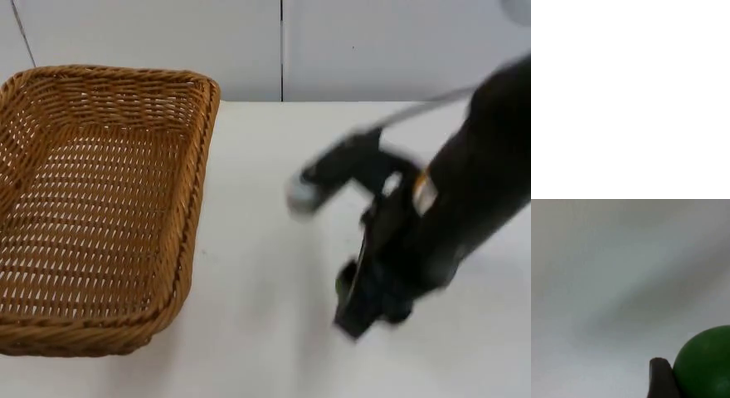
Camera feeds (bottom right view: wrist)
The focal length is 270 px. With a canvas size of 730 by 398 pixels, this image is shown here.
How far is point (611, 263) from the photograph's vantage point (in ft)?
0.630

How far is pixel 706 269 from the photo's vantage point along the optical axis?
195 mm

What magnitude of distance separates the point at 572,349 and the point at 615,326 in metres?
0.035

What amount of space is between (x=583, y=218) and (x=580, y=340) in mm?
86

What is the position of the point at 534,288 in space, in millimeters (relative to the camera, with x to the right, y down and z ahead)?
(-68, -7, 190)

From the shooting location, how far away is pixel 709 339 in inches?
3.88

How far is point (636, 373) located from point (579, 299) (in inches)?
2.65

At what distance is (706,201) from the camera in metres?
0.194

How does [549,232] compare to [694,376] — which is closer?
[694,376]

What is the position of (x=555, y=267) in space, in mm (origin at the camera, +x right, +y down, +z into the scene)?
(-53, -22, 190)

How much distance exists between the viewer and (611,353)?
194 mm

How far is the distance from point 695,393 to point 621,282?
0.114 metres

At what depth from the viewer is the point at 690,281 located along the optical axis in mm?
195

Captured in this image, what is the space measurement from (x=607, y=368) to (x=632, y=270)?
0.237ft

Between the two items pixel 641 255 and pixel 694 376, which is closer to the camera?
pixel 694 376

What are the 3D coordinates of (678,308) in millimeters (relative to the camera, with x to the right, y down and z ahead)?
(34, 7, 195)

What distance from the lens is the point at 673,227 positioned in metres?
0.193

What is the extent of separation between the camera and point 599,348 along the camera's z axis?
0.635ft

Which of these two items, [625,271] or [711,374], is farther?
[625,271]

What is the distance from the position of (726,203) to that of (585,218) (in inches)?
3.85

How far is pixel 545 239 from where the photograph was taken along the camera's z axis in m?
0.189
